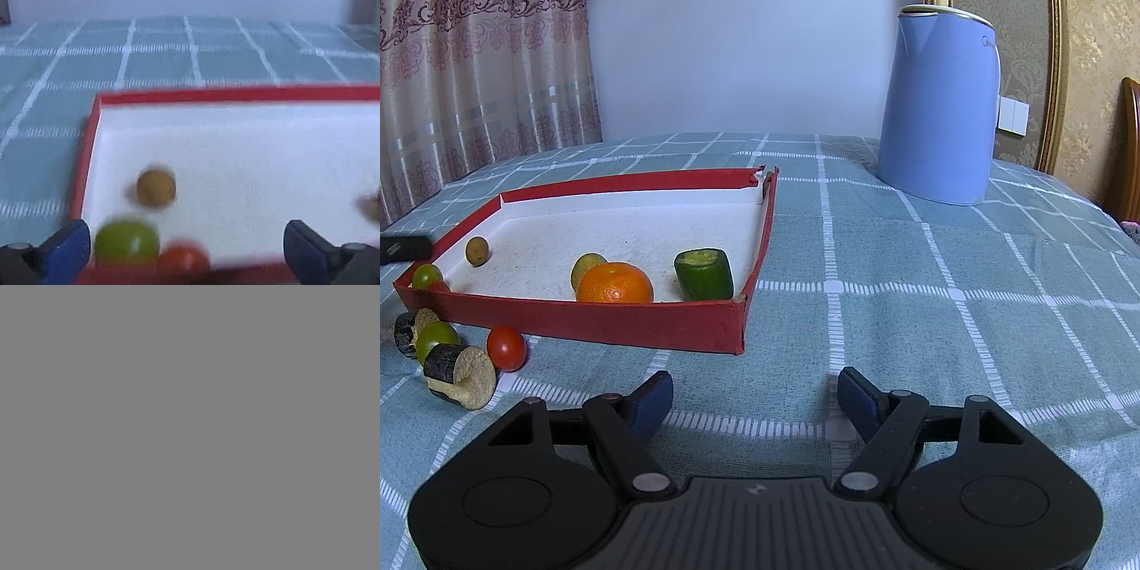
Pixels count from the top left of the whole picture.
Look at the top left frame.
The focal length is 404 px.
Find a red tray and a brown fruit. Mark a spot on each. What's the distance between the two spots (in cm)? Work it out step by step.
Red tray: pixel (86, 165), depth ≈ 25.6 cm
Brown fruit: pixel (156, 187), depth ≈ 25.3 cm
Gap in the image plane ≈ 4.8 cm
Depth gap = 25.6 − 25.3 = 0.3 cm
Total distance = √(gap in the image plane² + depth gap²) = √(4.8² + 0.3²) = 4.8 cm
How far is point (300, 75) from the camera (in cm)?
46.3
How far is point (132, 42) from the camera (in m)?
0.550
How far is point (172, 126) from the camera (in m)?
0.343
